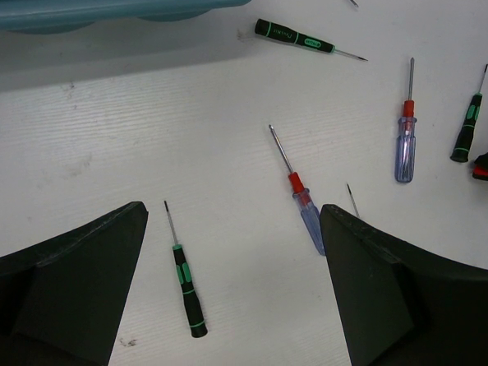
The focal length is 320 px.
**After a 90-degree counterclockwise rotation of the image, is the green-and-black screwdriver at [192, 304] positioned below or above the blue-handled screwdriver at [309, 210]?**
Below.

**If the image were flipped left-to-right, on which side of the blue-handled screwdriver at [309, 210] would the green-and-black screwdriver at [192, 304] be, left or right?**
Right.

